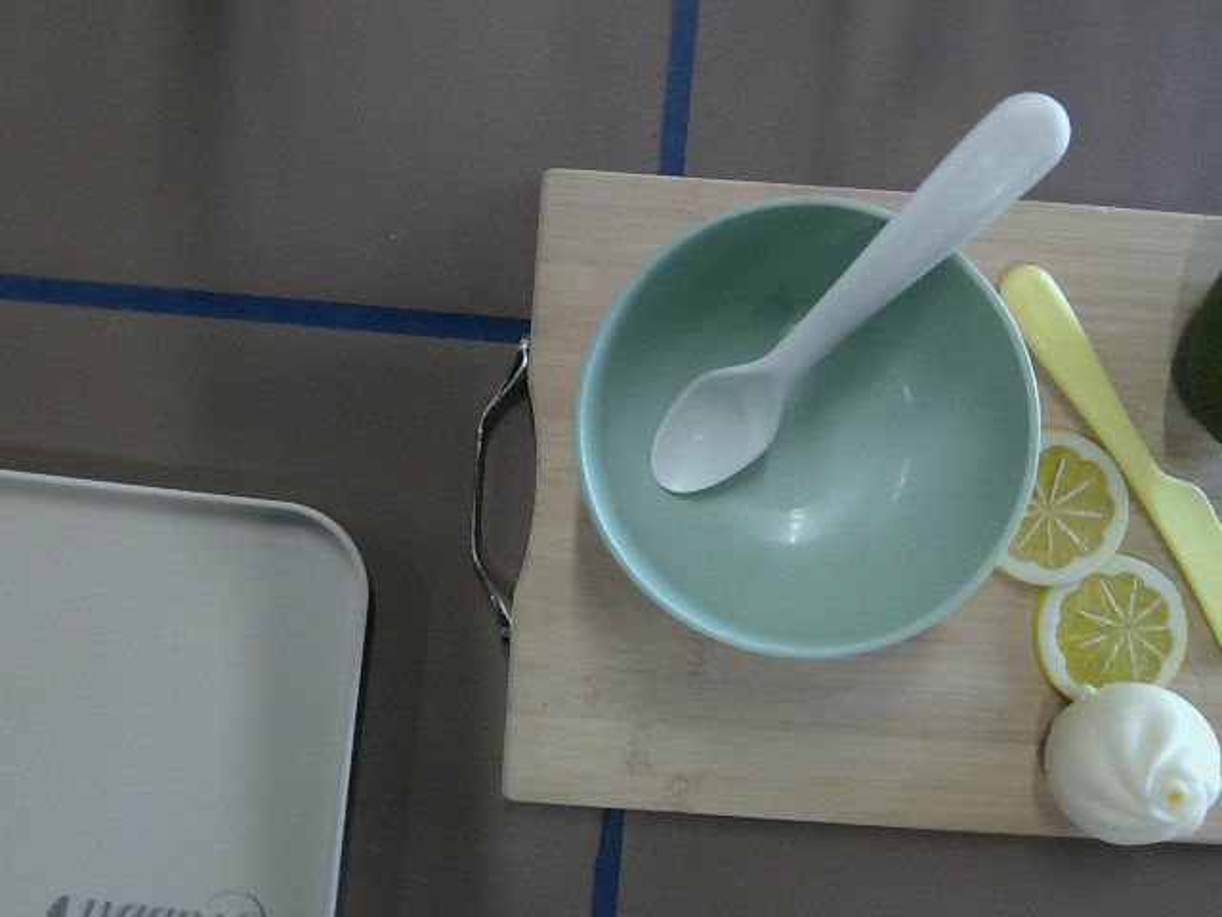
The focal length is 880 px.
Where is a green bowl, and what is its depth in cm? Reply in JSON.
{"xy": [881, 507], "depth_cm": 29.8}
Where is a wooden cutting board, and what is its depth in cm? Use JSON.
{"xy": [634, 711], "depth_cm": 33.5}
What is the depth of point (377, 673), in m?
0.35
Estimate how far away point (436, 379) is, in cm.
34.5
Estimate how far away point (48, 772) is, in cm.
34.7
